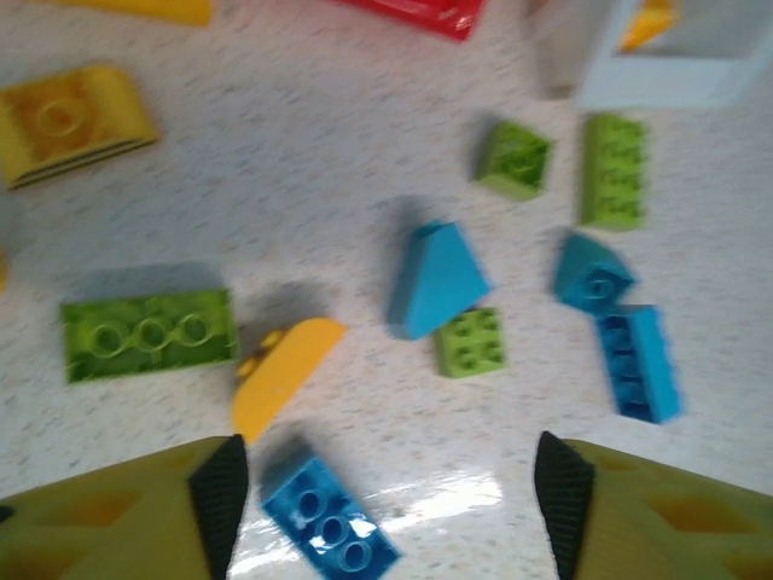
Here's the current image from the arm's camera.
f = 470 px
Input: If the gripper were directly over the green brick at x=149, y=335 but should be over the yellow-orange wedge, which way should it shift to correct the error, right or left?
Output: Right
Input: Put a dot at the midpoint of the yellow-orange wedge and the green brick at x=149, y=335: is the yellow-orange wedge to the dot's left or right?
Output: Right
Input: If the image is covered over from the top downward, is the blue brick at x=329, y=532 hidden before the green brick at x=149, y=335?
Output: No
Input: If this photo were turned upside down, which would then appear lower in it: the green brick at x=149, y=335 or the blue brick at x=329, y=532?
Output: The green brick
